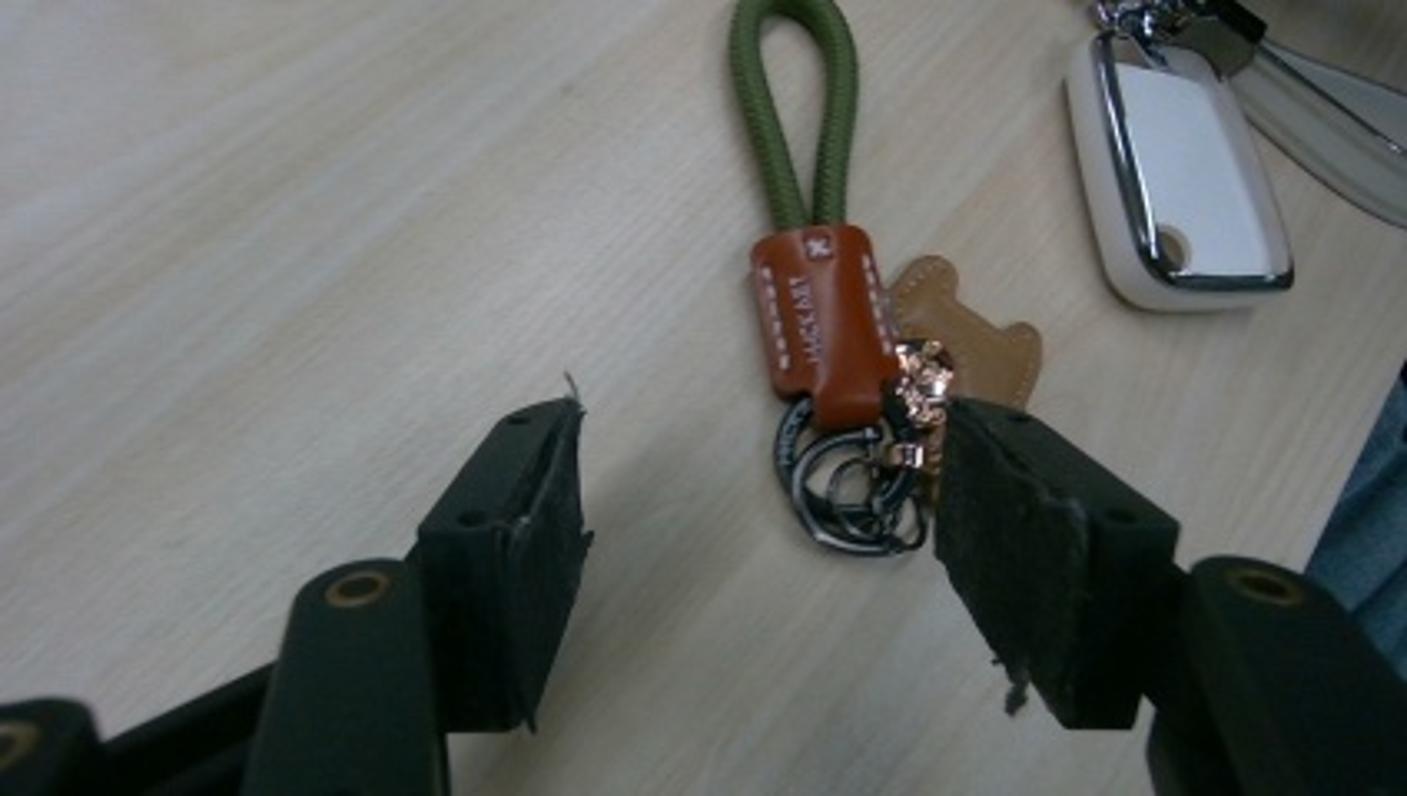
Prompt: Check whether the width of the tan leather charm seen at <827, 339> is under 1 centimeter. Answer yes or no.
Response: No

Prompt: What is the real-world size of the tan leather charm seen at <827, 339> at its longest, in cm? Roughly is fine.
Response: 4 centimeters

